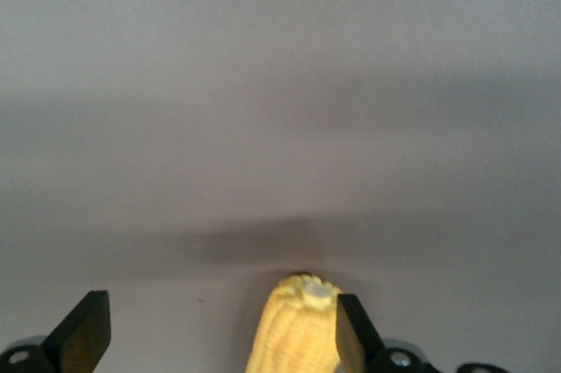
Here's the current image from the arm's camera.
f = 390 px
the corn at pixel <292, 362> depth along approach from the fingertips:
0.039 meters
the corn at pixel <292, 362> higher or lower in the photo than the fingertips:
lower
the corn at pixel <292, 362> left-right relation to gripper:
right
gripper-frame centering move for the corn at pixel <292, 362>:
0.033 meters right; 0.054 meters down
